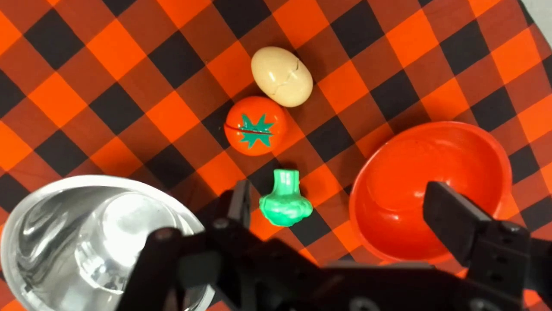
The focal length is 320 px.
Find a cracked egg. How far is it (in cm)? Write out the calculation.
Pixel: (282, 77)
Endpoints: (255, 52), (307, 98)
Span in pixels = sqrt((307 - 255)^2 + (98 - 52)^2) = 69 px
True span: about 6.4 cm
Distance from the camera = focal length * true span / span in pixels = 320 * 6.4 / 69 = 29.7 cm
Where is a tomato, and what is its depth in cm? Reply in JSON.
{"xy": [257, 125], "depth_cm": 28.9}
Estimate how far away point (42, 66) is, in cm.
30.1
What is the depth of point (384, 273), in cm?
9.5
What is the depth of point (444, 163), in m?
0.347
